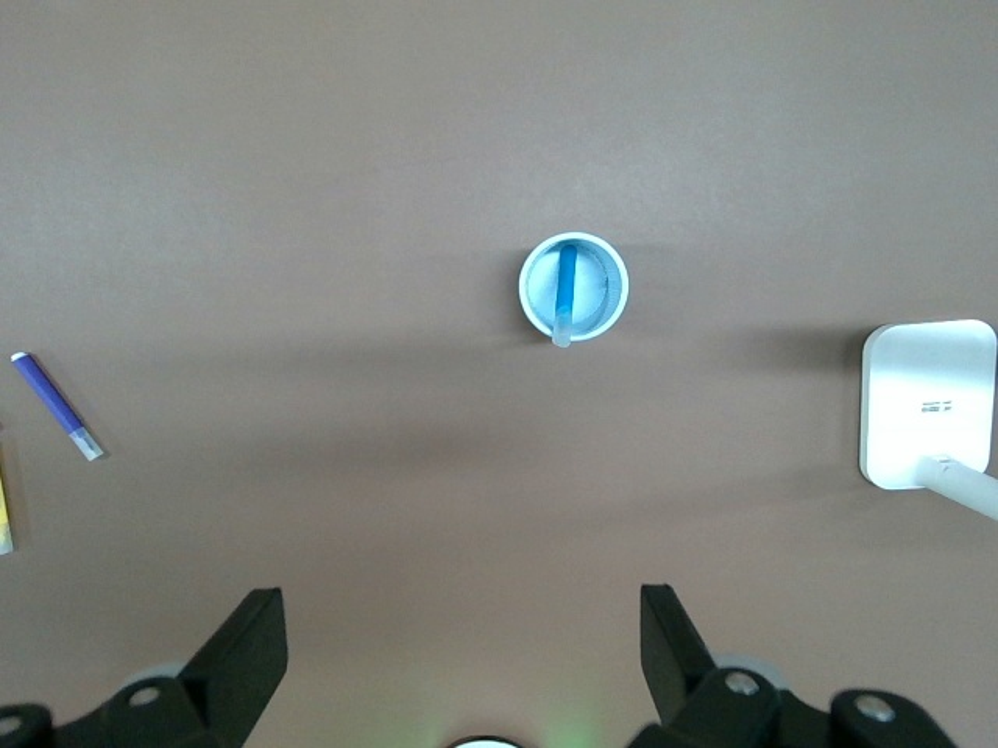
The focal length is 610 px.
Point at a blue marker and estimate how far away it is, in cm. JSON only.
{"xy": [60, 409], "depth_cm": 62.8}
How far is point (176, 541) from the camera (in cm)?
66.4
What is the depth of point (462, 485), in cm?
64.0
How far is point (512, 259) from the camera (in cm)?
59.2
